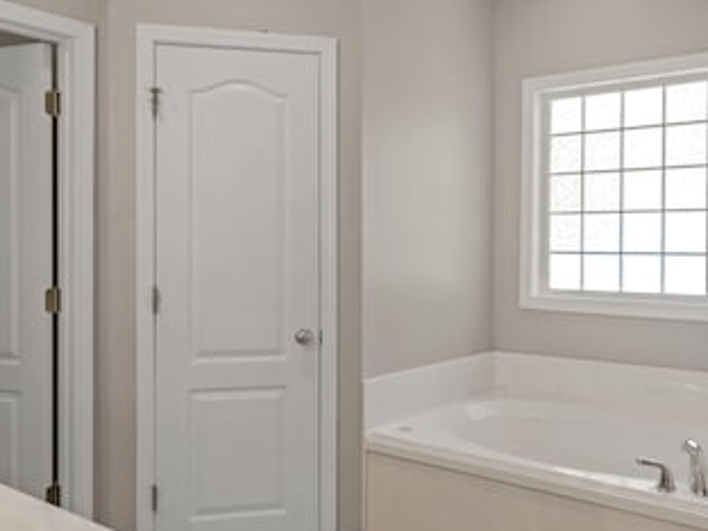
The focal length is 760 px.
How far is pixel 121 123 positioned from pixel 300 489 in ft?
5.03

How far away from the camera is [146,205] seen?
2815 millimetres

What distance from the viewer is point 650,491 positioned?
7.59ft

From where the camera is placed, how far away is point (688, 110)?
332cm

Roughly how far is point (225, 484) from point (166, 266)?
2.81 ft

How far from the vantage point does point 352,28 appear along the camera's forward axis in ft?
9.79

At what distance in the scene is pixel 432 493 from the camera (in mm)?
2820

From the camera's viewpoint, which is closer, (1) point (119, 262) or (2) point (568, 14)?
(1) point (119, 262)

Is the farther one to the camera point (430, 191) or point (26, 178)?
point (430, 191)

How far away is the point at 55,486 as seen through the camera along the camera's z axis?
2860mm

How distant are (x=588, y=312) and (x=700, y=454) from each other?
1.09 m

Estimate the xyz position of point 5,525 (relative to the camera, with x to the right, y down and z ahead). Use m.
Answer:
(-0.46, 0.34, 1.05)

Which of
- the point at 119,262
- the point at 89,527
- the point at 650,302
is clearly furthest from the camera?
the point at 650,302

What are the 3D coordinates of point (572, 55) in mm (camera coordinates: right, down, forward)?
(1049, -1002, 3561)

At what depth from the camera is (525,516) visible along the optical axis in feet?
8.43

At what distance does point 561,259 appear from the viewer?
12.3 feet

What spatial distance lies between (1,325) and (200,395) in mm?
775

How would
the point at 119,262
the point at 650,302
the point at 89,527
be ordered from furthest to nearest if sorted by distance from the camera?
1. the point at 650,302
2. the point at 119,262
3. the point at 89,527

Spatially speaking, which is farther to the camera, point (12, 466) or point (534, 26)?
point (534, 26)

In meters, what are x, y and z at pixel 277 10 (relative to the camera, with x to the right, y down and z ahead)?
(-0.29, -0.98, 2.92)

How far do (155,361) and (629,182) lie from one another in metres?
2.27

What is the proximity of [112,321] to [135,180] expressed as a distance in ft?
1.69

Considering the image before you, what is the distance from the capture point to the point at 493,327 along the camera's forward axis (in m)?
3.87
